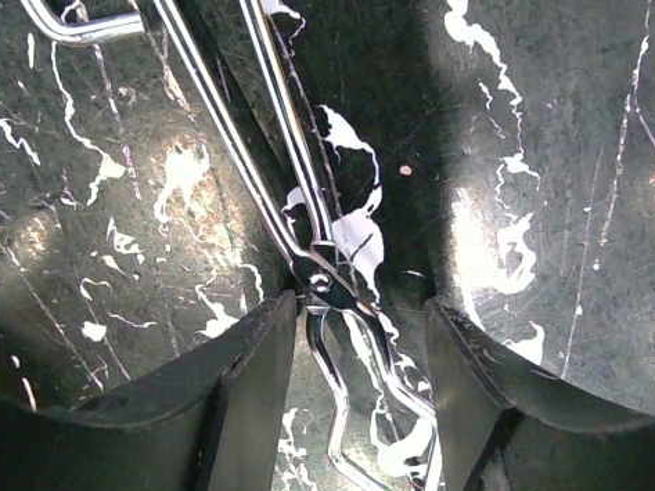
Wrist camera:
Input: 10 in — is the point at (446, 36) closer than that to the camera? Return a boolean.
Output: True
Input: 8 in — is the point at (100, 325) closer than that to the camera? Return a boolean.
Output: True
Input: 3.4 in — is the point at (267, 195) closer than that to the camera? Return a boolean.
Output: False
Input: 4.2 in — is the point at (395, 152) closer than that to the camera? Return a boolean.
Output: False
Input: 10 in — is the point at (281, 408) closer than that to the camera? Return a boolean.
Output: True
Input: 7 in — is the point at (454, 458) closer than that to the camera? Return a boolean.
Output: True
